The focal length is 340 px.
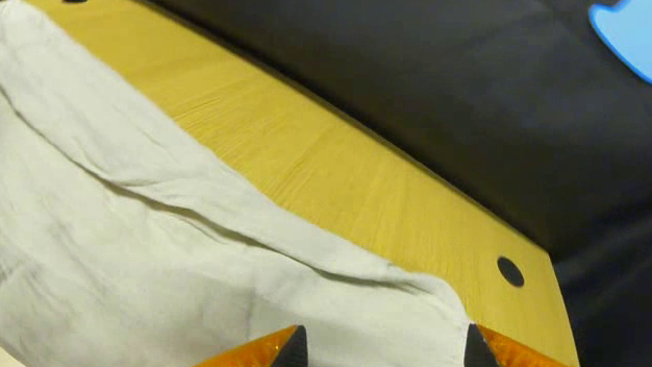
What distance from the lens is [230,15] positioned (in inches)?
19.05

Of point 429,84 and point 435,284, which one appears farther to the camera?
point 429,84

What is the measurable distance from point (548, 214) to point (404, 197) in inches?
12.14

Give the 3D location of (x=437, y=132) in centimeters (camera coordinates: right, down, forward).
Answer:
(16.9, -8.9, 48.4)

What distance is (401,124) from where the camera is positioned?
498 millimetres

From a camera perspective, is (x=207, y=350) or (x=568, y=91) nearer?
(x=207, y=350)

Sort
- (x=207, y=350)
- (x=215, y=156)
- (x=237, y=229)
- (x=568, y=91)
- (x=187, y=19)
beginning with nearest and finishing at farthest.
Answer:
1. (x=207, y=350)
2. (x=237, y=229)
3. (x=215, y=156)
4. (x=568, y=91)
5. (x=187, y=19)

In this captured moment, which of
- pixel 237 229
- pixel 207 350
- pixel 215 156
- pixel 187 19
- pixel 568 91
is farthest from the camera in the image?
pixel 187 19

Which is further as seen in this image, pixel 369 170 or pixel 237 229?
pixel 369 170

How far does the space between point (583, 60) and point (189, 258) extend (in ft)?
1.772

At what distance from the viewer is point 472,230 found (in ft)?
1.491

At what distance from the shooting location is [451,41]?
396mm

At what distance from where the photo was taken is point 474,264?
38.4 cm

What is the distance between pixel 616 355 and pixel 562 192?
1.393 ft

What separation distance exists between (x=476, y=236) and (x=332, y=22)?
0.418m

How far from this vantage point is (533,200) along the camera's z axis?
49.8 centimetres

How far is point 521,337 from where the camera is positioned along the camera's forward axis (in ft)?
0.995

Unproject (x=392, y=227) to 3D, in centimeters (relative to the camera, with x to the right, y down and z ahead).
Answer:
(7.1, 5.5, 35.5)

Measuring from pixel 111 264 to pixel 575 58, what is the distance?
57.4 cm

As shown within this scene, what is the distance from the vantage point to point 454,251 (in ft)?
1.253

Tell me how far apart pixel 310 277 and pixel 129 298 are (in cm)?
12.8

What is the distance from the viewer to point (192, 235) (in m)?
0.213

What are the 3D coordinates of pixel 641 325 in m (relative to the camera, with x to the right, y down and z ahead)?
(0.622, 0.334, 0.387)
